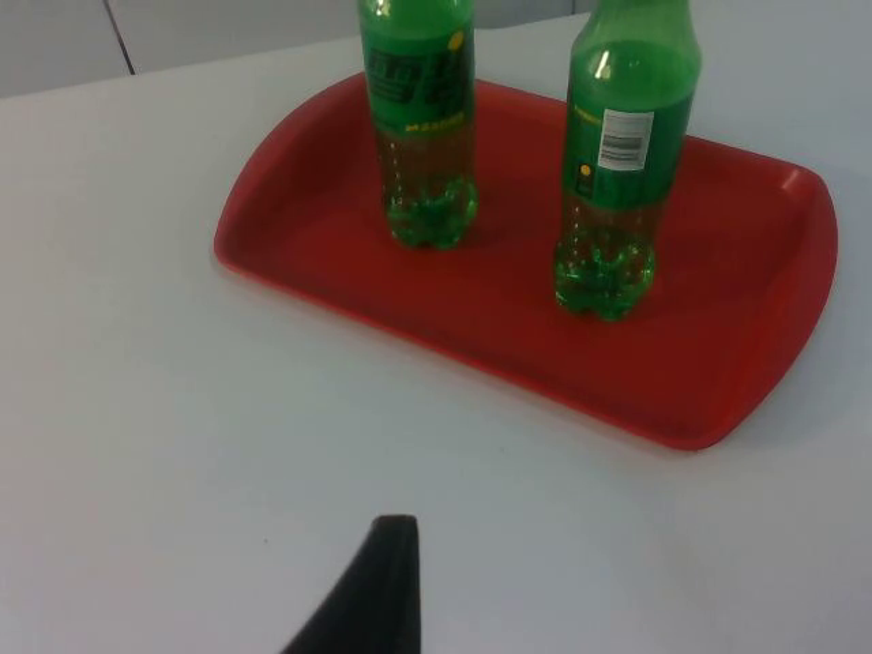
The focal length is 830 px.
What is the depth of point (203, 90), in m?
0.689
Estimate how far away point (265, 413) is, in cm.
47.9
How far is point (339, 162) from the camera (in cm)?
61.7
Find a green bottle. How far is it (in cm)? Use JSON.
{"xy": [636, 60], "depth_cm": 38.2}
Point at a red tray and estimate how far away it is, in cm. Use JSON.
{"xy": [676, 374], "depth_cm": 48.4}
